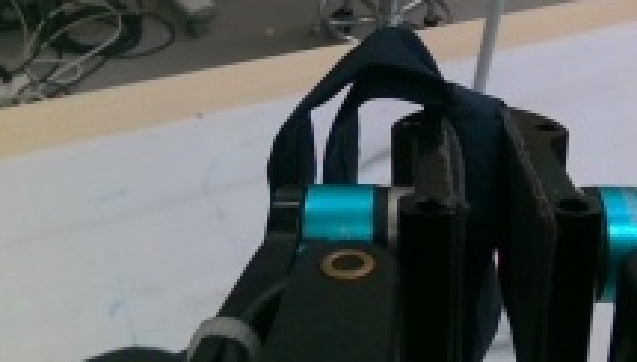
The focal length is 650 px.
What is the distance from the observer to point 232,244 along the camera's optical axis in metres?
0.324

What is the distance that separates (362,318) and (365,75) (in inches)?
2.19

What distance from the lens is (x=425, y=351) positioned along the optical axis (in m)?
0.084

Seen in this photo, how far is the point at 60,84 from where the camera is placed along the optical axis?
147.0 cm

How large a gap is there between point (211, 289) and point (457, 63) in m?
0.238

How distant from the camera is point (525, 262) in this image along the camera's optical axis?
8.5 cm

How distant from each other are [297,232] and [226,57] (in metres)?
1.551

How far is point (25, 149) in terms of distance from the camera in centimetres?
39.9

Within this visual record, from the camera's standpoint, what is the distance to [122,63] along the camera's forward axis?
5.120 feet

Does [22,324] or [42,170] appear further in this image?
[42,170]

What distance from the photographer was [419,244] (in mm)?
81

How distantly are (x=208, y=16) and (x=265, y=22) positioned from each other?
146 millimetres

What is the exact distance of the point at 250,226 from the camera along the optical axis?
1.091 feet

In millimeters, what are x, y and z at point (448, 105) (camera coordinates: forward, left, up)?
(107, -22, 13)

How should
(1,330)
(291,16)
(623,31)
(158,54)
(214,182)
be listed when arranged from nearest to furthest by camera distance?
(1,330), (214,182), (623,31), (158,54), (291,16)

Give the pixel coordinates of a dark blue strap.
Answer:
(377,96)

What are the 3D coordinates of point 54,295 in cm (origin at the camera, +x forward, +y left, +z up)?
(30.3, 11.3, -4.9)

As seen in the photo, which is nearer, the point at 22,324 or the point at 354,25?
the point at 22,324
